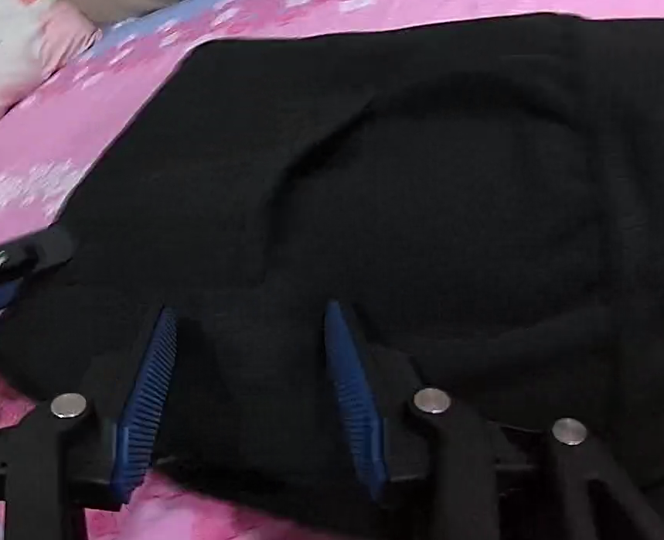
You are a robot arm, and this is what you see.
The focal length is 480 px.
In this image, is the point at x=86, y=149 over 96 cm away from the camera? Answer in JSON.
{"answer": false}
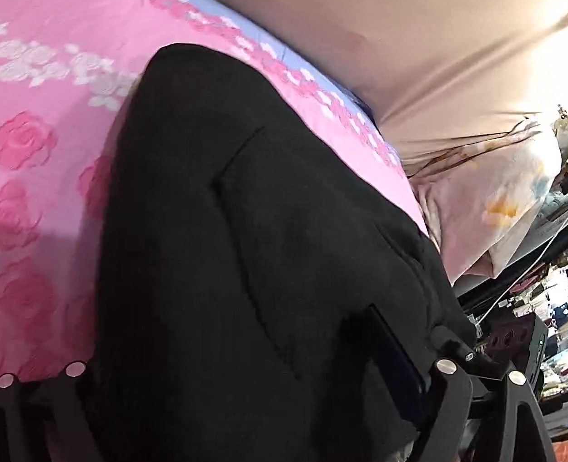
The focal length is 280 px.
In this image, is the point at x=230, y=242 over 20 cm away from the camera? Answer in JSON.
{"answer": false}
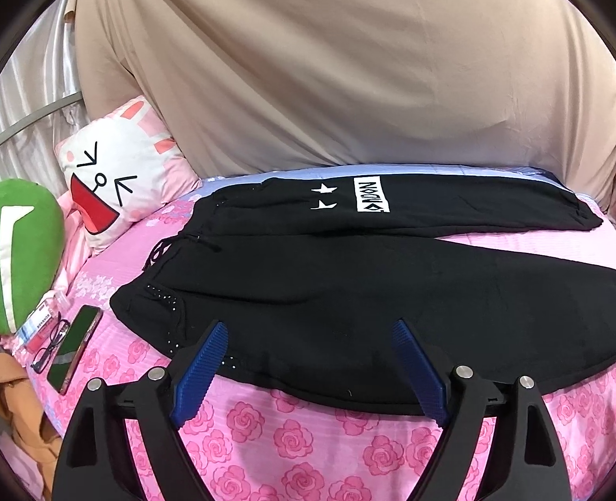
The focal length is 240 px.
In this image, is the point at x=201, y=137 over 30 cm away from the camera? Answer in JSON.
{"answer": true}
